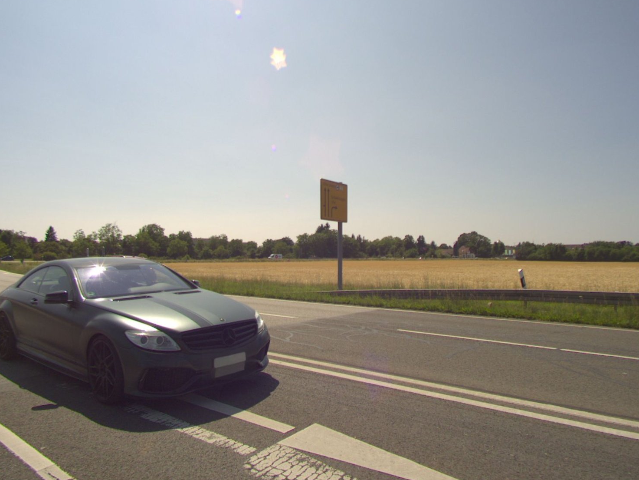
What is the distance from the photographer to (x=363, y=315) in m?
11.7

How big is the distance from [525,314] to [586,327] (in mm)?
1510

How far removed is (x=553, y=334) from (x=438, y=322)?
2.36 meters

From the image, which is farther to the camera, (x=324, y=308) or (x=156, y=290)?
(x=324, y=308)

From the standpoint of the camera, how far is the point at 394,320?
34.6 ft

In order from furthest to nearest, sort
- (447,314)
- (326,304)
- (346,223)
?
(346,223)
(326,304)
(447,314)

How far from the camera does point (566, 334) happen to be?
28.7 feet

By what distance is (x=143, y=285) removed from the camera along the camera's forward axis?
6554 millimetres

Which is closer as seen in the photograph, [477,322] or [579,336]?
[579,336]

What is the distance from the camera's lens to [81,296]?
266 inches

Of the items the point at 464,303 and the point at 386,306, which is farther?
the point at 386,306

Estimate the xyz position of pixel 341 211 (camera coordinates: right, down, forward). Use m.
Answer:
(1.02, -1.32, 20.79)

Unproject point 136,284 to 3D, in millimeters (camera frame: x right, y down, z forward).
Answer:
(-2896, 677, 6699)

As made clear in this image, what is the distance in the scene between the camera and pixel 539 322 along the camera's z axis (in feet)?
34.9

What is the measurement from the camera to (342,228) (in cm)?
2069

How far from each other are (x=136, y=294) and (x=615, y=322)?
1029 centimetres

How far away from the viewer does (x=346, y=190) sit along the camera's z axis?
826 inches

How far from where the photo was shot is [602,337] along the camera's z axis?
27.7ft

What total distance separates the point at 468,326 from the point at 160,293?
267 inches

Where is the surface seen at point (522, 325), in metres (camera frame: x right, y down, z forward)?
(4.61, 1.88, 10.09)

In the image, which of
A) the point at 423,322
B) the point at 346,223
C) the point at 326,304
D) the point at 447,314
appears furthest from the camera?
the point at 346,223

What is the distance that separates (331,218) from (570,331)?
11943mm

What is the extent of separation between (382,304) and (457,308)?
237 centimetres
